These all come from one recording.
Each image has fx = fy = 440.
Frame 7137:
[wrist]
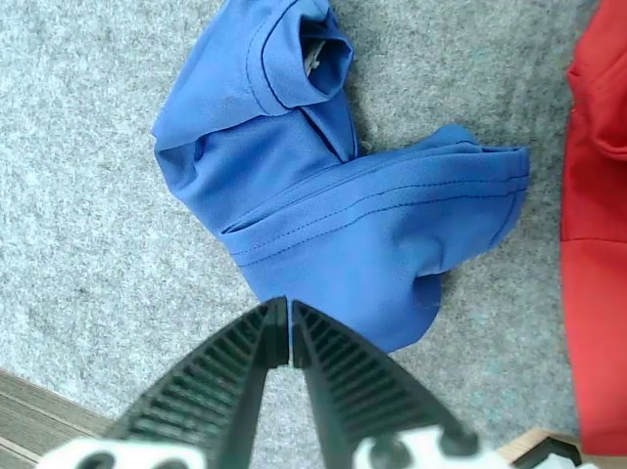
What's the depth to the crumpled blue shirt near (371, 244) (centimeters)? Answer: around 17.9 centimetres
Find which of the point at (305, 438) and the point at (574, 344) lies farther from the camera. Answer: the point at (305, 438)
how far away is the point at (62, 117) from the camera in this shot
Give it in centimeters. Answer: around 27.5 centimetres
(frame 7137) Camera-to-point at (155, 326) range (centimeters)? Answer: around 27.3 centimetres
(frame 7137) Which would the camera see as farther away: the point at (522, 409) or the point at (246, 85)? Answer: the point at (522, 409)
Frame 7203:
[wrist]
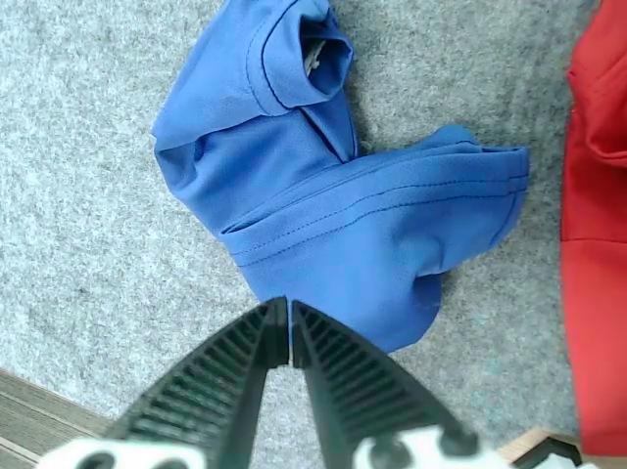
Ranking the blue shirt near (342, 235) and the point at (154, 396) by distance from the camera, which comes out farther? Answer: the blue shirt near (342, 235)
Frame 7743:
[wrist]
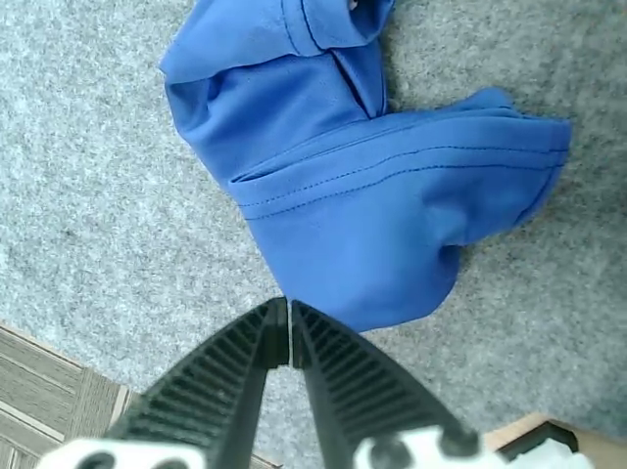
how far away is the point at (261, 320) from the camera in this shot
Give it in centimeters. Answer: around 12.2 centimetres
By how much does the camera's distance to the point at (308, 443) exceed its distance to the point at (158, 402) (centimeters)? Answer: around 16.1 centimetres
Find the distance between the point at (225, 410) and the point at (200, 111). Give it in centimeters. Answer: around 15.0 centimetres
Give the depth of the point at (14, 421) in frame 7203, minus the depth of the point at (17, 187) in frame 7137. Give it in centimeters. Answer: 101.9 centimetres
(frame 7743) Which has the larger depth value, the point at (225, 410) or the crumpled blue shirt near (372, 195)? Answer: the crumpled blue shirt near (372, 195)
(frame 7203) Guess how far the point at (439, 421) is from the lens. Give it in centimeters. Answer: around 8.1 centimetres
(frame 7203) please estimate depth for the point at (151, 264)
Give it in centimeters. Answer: around 26.9 centimetres
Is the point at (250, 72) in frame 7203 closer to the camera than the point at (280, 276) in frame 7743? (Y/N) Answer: Y
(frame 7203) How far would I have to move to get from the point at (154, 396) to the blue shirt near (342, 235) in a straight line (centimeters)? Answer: around 11.6 centimetres
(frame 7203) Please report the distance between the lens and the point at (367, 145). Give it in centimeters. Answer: around 22.5 centimetres
